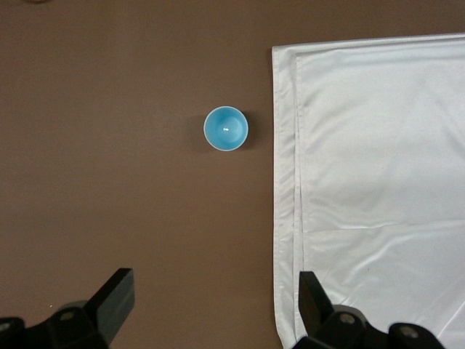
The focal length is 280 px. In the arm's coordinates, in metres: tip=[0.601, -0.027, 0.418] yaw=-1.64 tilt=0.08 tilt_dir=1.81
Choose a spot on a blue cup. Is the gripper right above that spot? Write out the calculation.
Blue cup: pixel (225, 126)
Going straight down, the gripper lands at: (245, 185)
Offset right in the image ≈ -0.037 m
Offset up in the image ≈ 0.119 m
Image right, in the arm's axes = (cos(yaw), sin(yaw)) = (cos(-1.64), sin(-1.64)) = (-0.069, -0.998)
Image up, in the arm's axes = (-sin(yaw), cos(yaw)) = (0.998, -0.069)
Move = offset right × image right + offset up × image up = -0.037 × (-0.069, -0.998) + 0.119 × (0.998, -0.069) = (0.121, 0.029) m
Target = tip + move = (0.601, -0.027) + (0.121, 0.029) = (0.722, 0.002) m
Length of the move = √(0.121² + 0.029²) = 0.124 m
Lined up (within 0.02 m)? 0.124 ≥ 0.02, so no
